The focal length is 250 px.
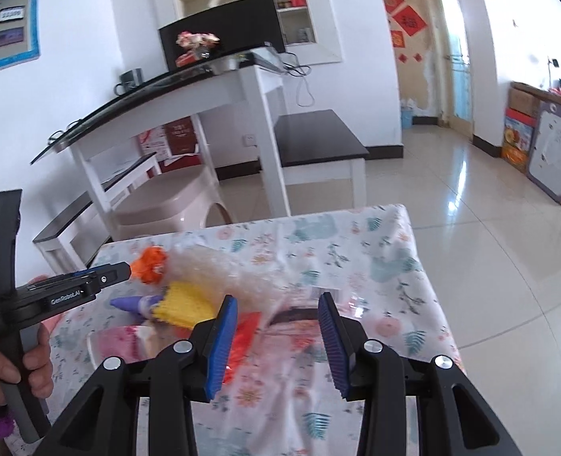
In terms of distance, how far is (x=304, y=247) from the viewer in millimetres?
300

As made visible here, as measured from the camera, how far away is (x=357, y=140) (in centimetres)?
72.1

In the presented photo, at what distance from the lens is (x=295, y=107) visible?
1.51 metres

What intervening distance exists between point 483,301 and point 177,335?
97.8cm

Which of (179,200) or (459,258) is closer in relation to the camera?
(179,200)

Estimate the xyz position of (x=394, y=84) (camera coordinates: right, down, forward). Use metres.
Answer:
(0.803, -1.016, 1.385)

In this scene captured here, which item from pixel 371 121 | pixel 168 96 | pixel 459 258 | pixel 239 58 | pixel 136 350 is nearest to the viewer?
pixel 136 350

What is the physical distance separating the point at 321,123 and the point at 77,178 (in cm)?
137.4

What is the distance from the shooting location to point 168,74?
1.112 feet

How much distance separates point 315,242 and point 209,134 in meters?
1.68

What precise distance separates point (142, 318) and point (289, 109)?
156.6 centimetres

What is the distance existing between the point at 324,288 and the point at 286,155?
20.68 inches

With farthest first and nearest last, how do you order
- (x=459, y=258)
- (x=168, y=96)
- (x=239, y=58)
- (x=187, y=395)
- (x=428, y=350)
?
(x=459, y=258) → (x=168, y=96) → (x=239, y=58) → (x=428, y=350) → (x=187, y=395)

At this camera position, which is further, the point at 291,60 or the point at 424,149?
the point at 424,149

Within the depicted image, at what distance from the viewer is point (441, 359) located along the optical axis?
0.06 m

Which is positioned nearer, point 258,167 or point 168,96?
point 168,96

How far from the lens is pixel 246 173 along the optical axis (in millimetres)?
1868

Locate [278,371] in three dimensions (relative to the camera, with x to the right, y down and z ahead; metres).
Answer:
(-0.002, 0.118, 0.179)

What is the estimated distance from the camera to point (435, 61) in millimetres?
1996

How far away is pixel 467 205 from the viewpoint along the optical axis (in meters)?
1.11

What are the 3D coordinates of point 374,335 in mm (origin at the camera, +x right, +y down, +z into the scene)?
(82, 92, 186)

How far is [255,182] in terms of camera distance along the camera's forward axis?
1.75 meters

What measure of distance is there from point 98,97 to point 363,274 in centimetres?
187.6
